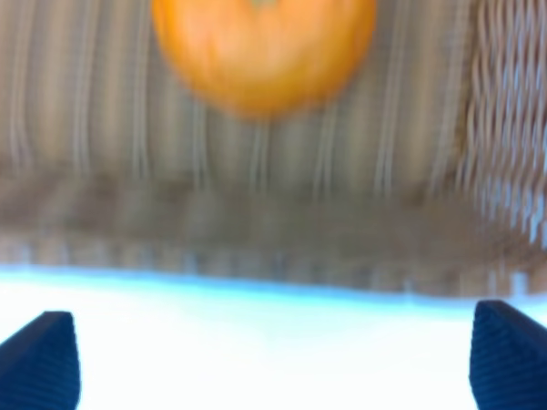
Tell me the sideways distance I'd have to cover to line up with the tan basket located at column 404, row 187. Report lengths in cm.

Should be 6.3 cm to the right.

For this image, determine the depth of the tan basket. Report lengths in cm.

About 24.6 cm.

